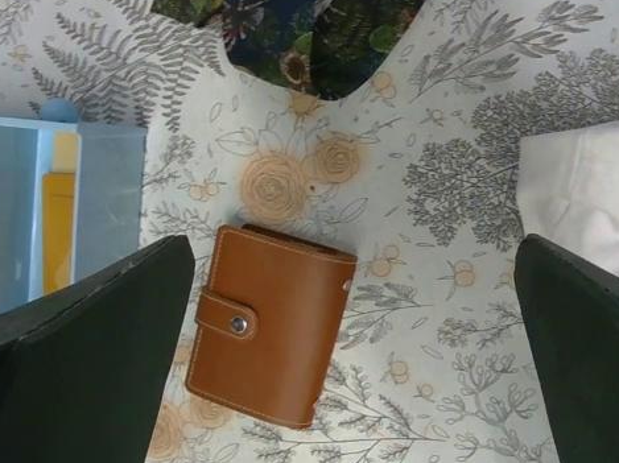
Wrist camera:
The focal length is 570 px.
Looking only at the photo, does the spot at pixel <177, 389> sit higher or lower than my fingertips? lower
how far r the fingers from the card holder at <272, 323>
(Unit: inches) about 7 inches
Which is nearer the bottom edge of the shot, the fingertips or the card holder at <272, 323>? the card holder at <272, 323>
